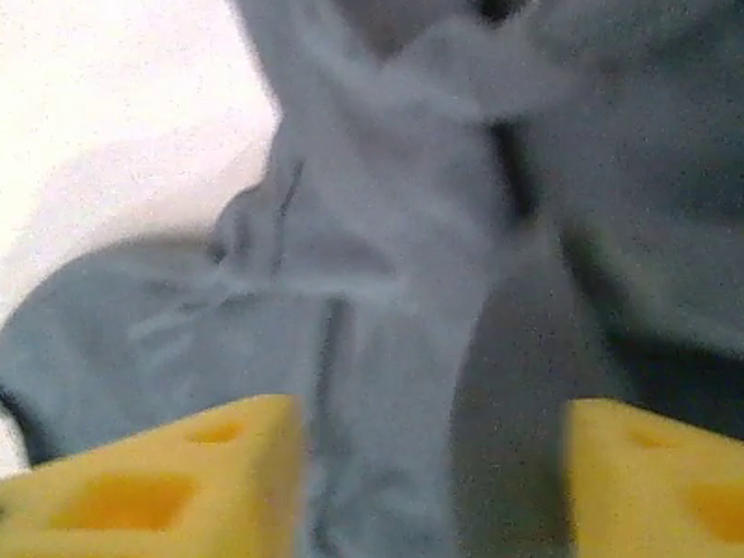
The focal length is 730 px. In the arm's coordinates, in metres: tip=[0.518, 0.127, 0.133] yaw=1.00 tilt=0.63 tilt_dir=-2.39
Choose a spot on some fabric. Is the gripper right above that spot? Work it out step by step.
Fabric: at (670, 147)
Going straight down, the gripper lands at: (687, 201)
Gap right in the image ≈ -0.005 m
Gap up in the image ≈ 0.012 m
Image right, in the arm's axes = (cos(yaw), sin(yaw)) = (cos(1.00), sin(1.00)) = (0.540, 0.841)
Image up, in the arm's axes = (-sin(yaw), cos(yaw)) = (-0.841, 0.540)
Move = gap right × image right + gap up × image up = -0.005 × (0.540, 0.841) + 0.012 × (-0.841, 0.540) = (-0.013, 0.002) m
Goal = tip + move = (0.518, 0.127) + (-0.013, 0.002) = (0.505, 0.129) m
Distance to move = √((-0.013)² + 0.002²) = 0.013 m
Lined up (within 0.02 m)? 0.013 < 0.02, so yes
